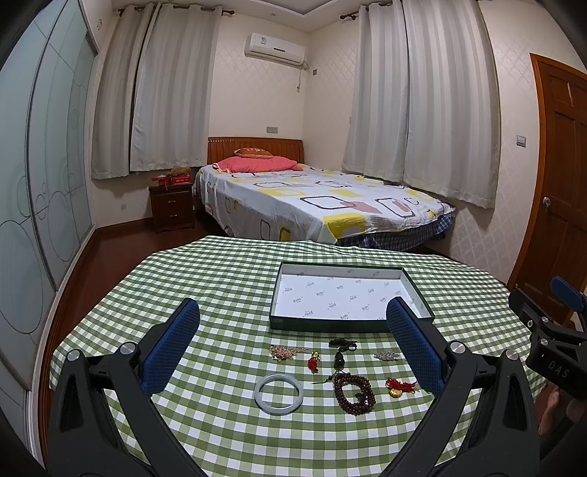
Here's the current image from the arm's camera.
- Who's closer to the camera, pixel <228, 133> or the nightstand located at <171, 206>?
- That's the nightstand located at <171, 206>.
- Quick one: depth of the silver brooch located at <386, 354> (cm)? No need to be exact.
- I'd estimate 33cm.
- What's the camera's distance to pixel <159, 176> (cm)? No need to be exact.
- 210cm from the camera.
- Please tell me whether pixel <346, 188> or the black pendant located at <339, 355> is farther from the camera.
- Pixel <346, 188> lies farther out.
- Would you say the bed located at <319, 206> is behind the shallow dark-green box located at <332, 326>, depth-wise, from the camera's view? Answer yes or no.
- Yes
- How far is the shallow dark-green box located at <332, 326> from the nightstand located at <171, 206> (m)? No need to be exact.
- Roughly 2.13m.
